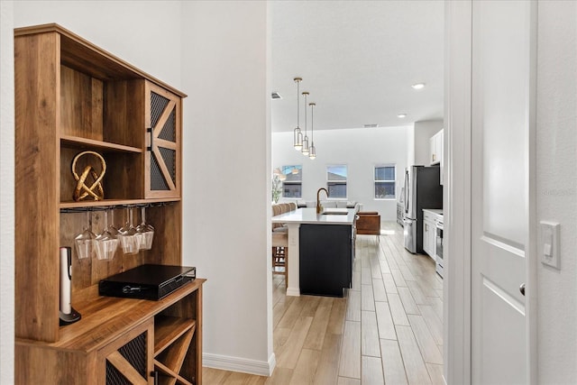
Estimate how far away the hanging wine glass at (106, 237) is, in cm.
140.3
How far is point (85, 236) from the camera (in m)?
1.354
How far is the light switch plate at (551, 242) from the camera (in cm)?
82.8
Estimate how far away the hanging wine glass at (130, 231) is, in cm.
154.7
